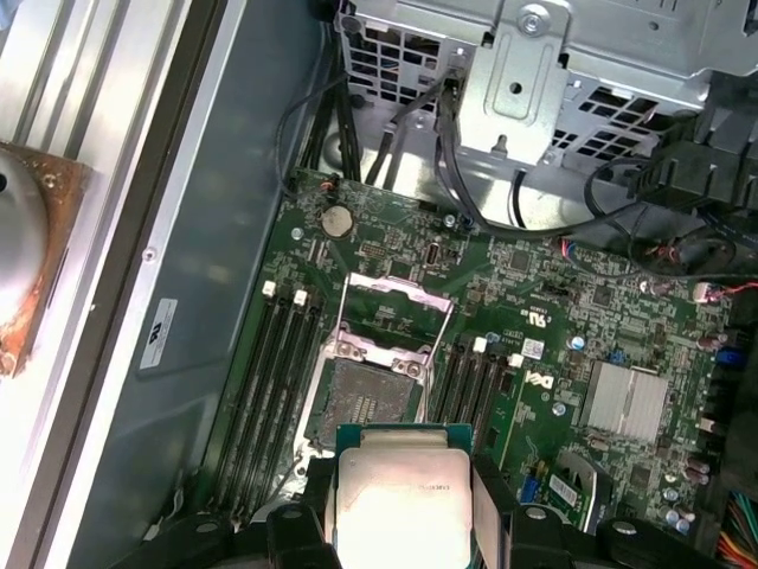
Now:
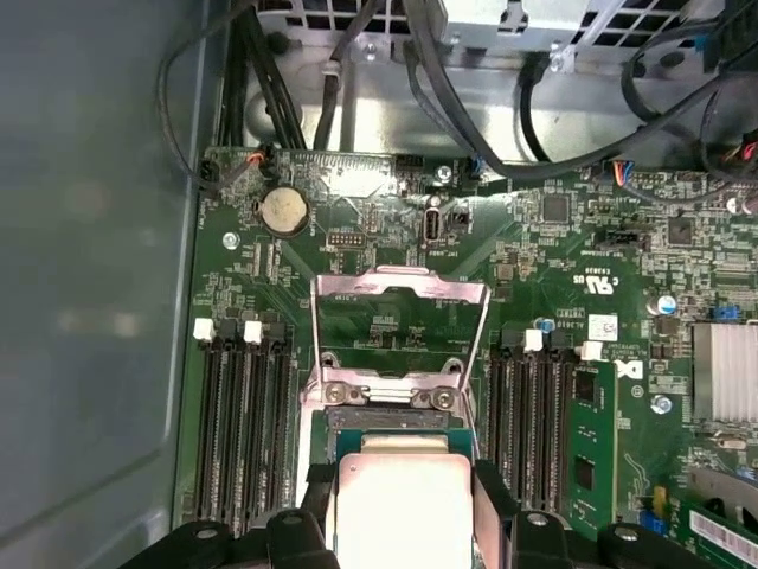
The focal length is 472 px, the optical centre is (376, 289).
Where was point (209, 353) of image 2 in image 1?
[267, 305]
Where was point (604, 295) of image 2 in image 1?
[539, 327]
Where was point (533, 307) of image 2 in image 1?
[488, 324]
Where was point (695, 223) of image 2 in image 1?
[614, 293]
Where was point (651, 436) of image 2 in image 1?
[547, 428]
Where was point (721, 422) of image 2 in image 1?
[597, 430]
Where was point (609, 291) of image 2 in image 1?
[543, 325]
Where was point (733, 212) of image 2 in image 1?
[643, 291]
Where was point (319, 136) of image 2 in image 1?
[370, 174]
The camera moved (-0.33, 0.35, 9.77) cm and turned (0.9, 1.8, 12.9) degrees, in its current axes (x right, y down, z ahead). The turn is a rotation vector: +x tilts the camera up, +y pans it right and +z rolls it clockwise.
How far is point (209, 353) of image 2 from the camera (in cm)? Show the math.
In image 1: (267, 305)
Lens distortion: small
Without the rotation = (267, 305) rotated by (-0.9, -1.8, -12.9) degrees = (258, 338)
Parallax in x = 258 - 209 = 49 px
Pixels from centre = 258 - 376 = -118 px
Depth = (focal length × move right - pixels from centre × move ahead) / parallax = (472 × (-0.33) - (-118) × 9.77) / 49 = (-155.76 - (-1152.86)) / 49 = 997.1 / 49 = 20.3 cm
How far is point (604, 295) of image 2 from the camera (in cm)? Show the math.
In image 1: (539, 327)
Lens distortion: small
Without the rotation = (539, 327) rotated by (-0.9, -1.8, -12.9) degrees = (528, 299)
Parallax in x = 528 - 604 = -76 px
Pixels from centre = 528 - 376 = 152 px
Depth = (focal length × move right - pixels from centre × move ahead) / parallax = (472 × (-0.33) - 152 × 9.77) / (-76) = (-155.76 - 1485.04) / (-76) = -1640.8 / (-76) = 21.6 cm
